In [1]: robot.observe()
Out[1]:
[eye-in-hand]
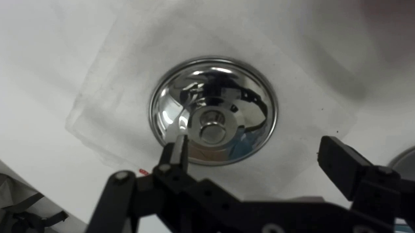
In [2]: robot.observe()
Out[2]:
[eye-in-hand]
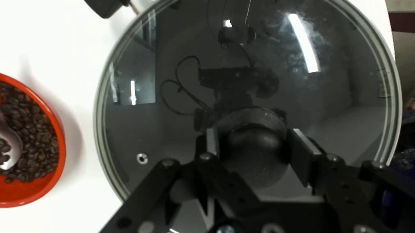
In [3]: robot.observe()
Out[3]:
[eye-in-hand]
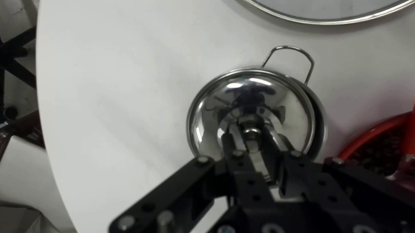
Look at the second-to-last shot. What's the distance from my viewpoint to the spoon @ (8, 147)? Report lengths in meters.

about 0.301 m

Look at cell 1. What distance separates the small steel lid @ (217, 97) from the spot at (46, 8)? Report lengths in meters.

about 0.123 m

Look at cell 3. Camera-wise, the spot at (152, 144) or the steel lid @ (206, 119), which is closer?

the steel lid @ (206, 119)

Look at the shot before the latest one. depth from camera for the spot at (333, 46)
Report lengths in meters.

about 0.190 m

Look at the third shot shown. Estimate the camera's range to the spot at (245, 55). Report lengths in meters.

about 0.227 m

